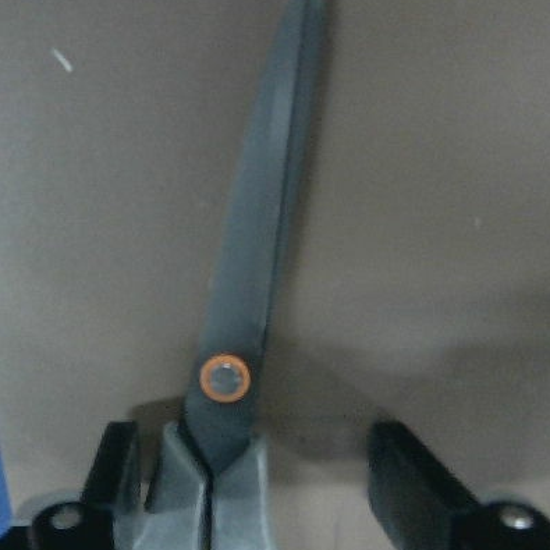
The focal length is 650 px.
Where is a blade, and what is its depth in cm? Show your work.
Location: (262, 195)
Edge pixels: (228, 210), (287, 223)
Size in pixels = sqrt((287 - 228)^2 + (223 - 210)^2) = 60 px
True size: about 1.2 cm
Depth = focal length * true size / size in pixels = 650 * 1.2 / 60 = 13.0 cm
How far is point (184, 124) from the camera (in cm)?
13.2
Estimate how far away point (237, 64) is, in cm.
12.7
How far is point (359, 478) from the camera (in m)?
0.150
